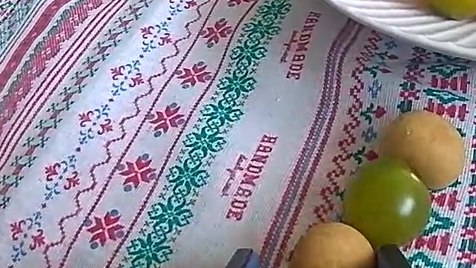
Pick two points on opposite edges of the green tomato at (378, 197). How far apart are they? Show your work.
True size ≈ 2.7 cm
Edge pixels: (353, 176), (420, 232)
Apparent size = sqrt((420 - 353)^2 + (232 - 176)^2) = 87 px
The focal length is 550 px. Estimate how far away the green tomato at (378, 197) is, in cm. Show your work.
Distance = focal length * true size / apparent size = 550 * 2.7 / 87 = 17.1 cm
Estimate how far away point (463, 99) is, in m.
0.203
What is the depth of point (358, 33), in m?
0.247
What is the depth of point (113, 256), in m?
0.188
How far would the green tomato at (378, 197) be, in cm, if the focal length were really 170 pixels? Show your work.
Distance = focal length * true size / apparent size = 170 * 2.7 / 87 = 5.3 cm
